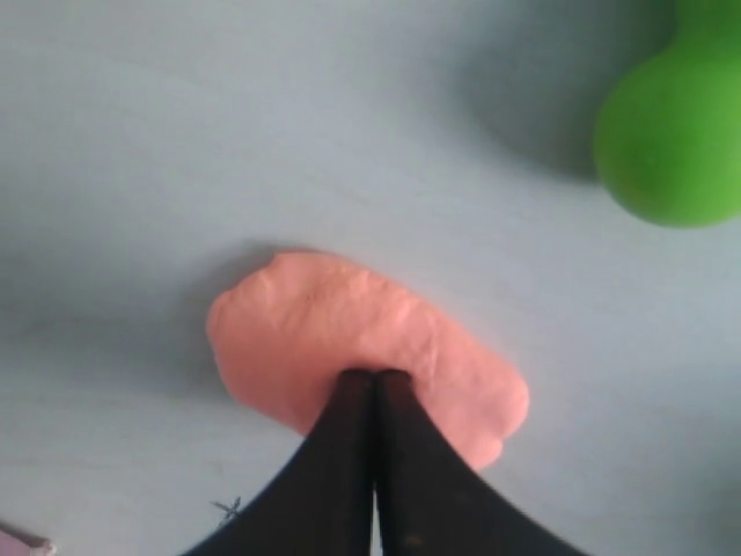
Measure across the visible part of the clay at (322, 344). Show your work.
True size ≈ 6.7 cm
Endpoints: (223, 294), (504, 438)
Size in the image = √((504 - 223)² + (438 - 294)²) = 316 px
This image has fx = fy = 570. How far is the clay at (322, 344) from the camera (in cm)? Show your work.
Distance = focal length · true size / size in the image = 570 · 6.7 / 316 = 12.1 cm
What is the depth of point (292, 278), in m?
0.12
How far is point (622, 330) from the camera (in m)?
0.12
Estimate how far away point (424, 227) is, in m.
0.12
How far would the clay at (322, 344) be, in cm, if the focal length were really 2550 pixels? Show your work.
Distance = focal length · true size / size in the image = 2550 · 6.7 / 316 = 54.1 cm
